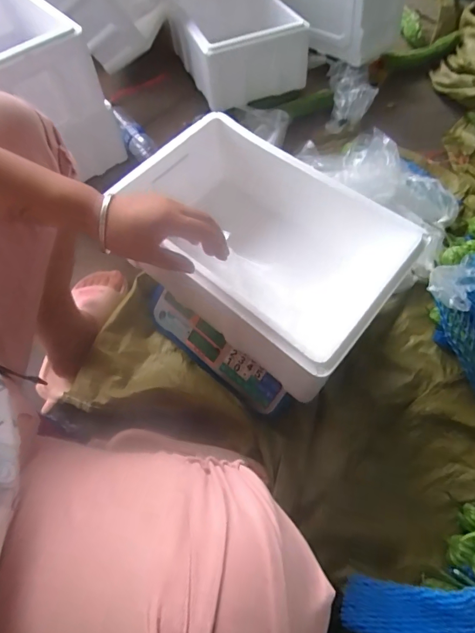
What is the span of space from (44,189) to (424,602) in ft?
1.800

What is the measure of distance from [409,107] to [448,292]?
696mm

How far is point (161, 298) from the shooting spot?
73.1cm

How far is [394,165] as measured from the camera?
0.705 meters

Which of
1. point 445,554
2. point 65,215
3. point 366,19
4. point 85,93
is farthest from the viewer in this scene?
point 366,19

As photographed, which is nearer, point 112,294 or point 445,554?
point 445,554

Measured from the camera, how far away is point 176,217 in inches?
15.45

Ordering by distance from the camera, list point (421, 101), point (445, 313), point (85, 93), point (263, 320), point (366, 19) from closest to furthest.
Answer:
1. point (263, 320)
2. point (445, 313)
3. point (85, 93)
4. point (366, 19)
5. point (421, 101)

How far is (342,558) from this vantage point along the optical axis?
599 mm

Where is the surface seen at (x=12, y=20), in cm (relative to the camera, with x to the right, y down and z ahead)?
(-48.0, -63.2, 79.6)

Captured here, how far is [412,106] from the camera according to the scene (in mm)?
1040

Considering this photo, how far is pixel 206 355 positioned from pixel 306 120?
674 millimetres

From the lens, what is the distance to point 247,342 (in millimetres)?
594

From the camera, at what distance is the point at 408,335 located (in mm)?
745

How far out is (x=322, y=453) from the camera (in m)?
0.626

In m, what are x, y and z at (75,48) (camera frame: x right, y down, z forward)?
(-0.294, -0.487, 0.682)

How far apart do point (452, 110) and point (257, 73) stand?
51.6cm

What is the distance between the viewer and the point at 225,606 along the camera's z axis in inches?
8.55

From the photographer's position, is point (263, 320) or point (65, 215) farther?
point (263, 320)

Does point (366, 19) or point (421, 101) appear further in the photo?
point (421, 101)

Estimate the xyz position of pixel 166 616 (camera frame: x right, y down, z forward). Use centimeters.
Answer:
(-3.6, 15.0, 21.5)

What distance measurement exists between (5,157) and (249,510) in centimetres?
36.8

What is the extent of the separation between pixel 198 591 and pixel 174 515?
0.144 feet
